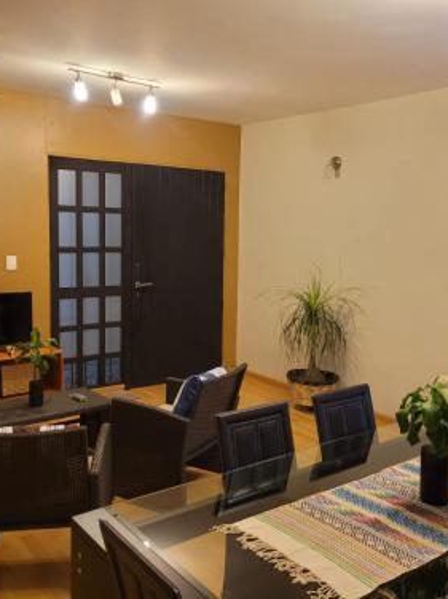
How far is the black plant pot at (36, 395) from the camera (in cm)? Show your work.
Edge pixels: (36, 379), (36, 407)
Actual size ≈ 17.6 cm
Apparent size = 407 - 379 = 28 px
Focal length ≈ 600 px
Depth = focal length * actual size / apparent size = 600 * 17.6 / 28 = 377.1 cm
